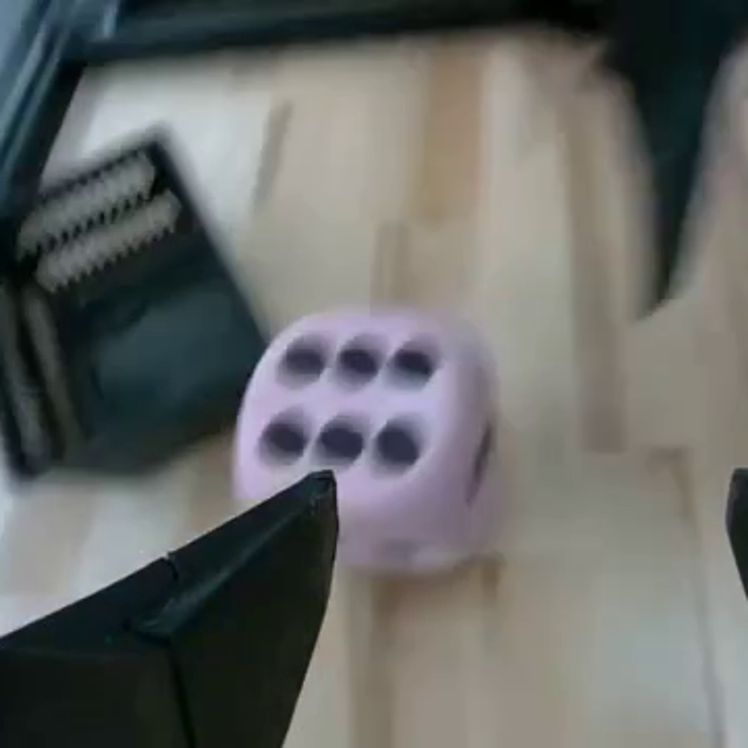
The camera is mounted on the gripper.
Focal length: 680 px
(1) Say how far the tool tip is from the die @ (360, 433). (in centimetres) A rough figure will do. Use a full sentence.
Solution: Measured at the fingertips, my distance to the die @ (360, 433) is 12 cm.
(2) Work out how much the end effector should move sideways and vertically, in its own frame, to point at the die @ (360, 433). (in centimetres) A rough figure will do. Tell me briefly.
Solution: You'd move 5 cm to the left and 4 cm down.
